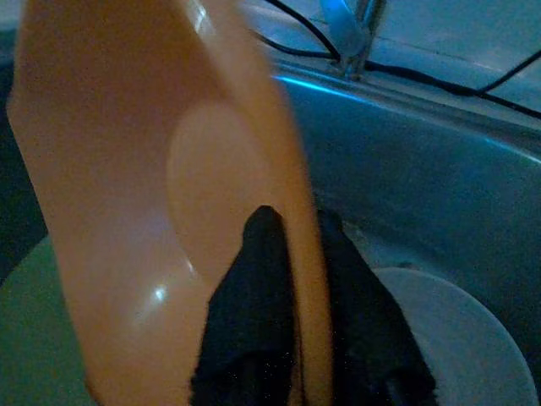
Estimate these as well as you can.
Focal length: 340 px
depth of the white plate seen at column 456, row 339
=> 27.5 centimetres
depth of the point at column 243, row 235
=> 8.1 centimetres
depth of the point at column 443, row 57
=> 37.2 centimetres
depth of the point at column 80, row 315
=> 18.6 centimetres
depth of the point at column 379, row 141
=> 33.9 centimetres
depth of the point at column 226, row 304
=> 6.3 centimetres
